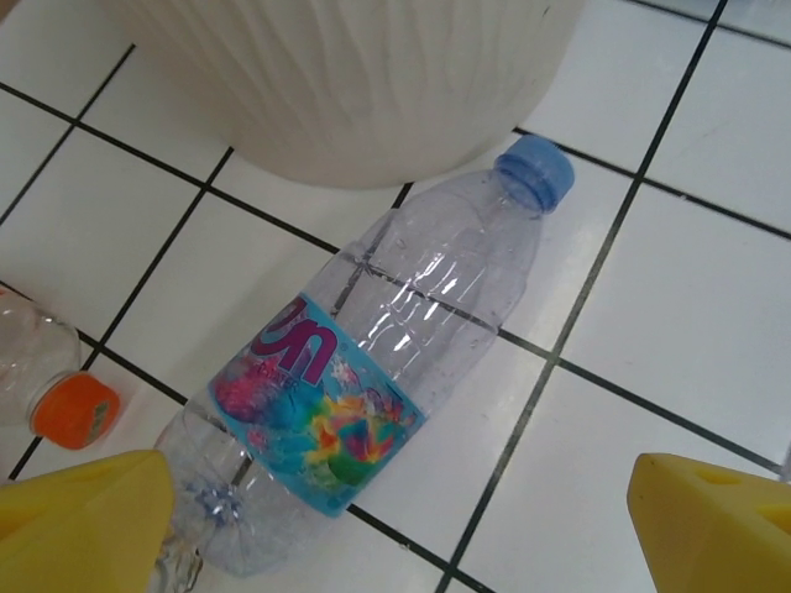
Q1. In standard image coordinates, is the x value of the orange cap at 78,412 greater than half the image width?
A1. no

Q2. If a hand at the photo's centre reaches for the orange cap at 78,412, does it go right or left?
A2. left

